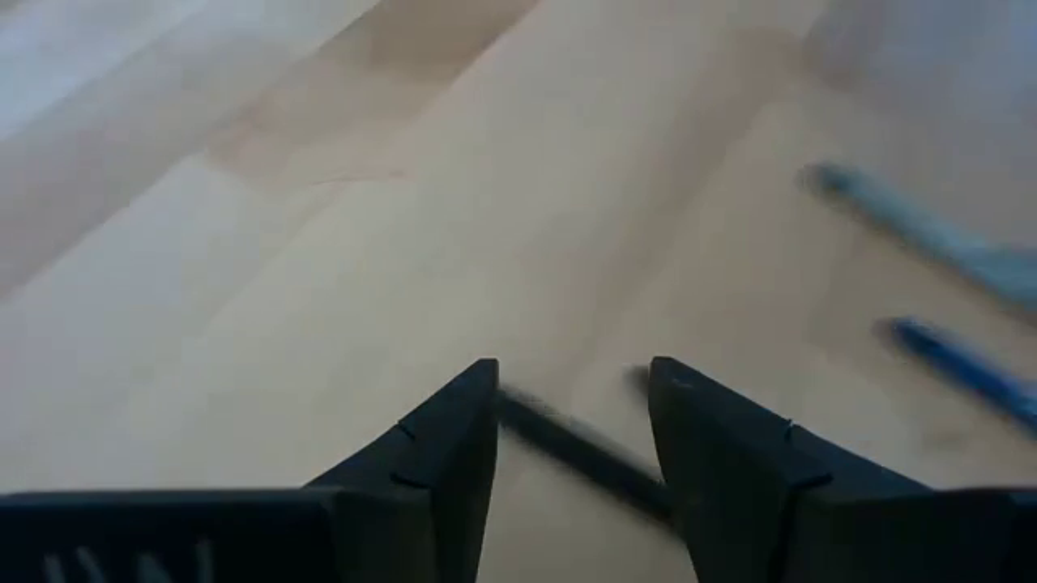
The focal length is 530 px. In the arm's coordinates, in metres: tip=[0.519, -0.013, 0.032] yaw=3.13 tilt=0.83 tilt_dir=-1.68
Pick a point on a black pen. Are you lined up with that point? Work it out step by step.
Black pen: pixel (571, 457)
Where the gripper would land if it went straight down: (550, 424)
Offset right in the image ≈ 0.006 m
Offset up in the image ≈ -0.008 m
Image right, in the arm's axes = (cos(yaw), sin(yaw)) = (cos(3.13), sin(3.13)) = (-1.000, 0.012)
Image up, in the arm's axes = (-sin(yaw), cos(yaw)) = (-0.012, -1.000)
Move = offset right × image right + offset up × image up = 0.006 × (-1.000, 0.012) + (-0.008) × (-0.012, -1.000) = (-0.006, 0.008) m
Goal = tip + move = (0.519, -0.013) + (-0.006, 0.008) = (0.513, -0.005) m
Distance to move = √((-0.006)² + 0.008²) = 0.010 m
Lined up (within 0.02 m)? 0.010 < 0.02, so yes
